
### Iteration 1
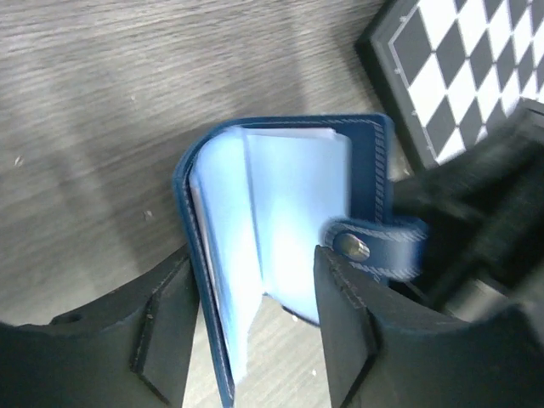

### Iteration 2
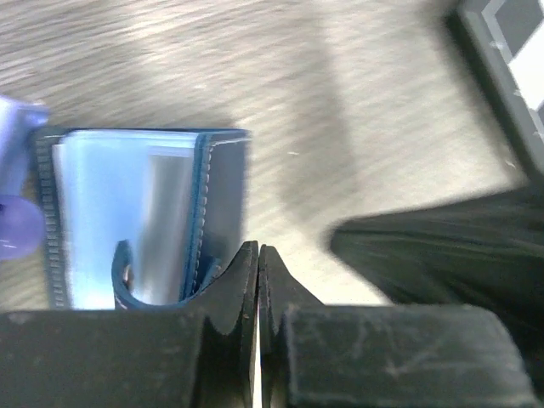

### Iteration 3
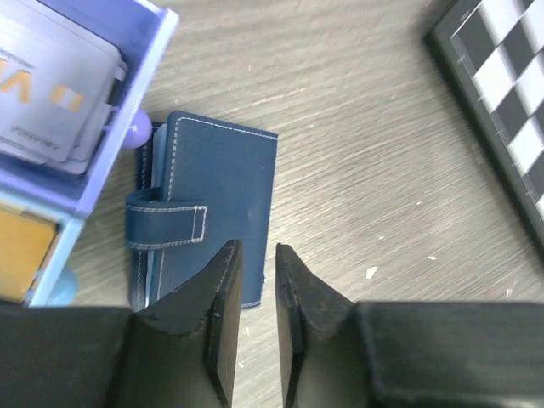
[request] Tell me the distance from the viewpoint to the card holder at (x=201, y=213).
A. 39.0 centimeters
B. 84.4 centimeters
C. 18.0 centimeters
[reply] C
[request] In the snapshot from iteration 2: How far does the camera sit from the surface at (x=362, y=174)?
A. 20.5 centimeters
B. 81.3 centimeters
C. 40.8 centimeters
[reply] A
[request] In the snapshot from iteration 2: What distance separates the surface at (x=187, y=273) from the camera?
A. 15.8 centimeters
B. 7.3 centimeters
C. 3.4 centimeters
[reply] A
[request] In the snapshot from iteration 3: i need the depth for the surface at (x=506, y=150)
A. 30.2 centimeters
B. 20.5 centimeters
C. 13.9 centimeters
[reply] A
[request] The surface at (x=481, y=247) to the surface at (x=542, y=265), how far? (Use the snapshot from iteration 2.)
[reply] 1.5 centimeters
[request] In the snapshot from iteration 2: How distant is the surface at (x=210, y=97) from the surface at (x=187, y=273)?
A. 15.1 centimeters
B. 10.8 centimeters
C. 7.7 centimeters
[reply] C
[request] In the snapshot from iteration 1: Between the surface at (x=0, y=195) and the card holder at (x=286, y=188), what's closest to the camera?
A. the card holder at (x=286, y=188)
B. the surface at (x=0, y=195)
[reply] B
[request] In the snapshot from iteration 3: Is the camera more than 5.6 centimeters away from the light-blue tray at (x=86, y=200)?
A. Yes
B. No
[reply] A
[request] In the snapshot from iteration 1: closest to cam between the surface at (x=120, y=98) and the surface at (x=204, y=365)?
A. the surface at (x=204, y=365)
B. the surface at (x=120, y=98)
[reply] B
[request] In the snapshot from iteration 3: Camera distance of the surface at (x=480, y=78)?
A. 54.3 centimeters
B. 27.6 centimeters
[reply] B
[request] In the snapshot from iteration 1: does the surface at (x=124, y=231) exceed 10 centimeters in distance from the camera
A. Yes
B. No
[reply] A
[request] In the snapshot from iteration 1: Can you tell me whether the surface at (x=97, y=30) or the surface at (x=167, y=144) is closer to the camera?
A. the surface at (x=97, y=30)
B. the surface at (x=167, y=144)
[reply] A
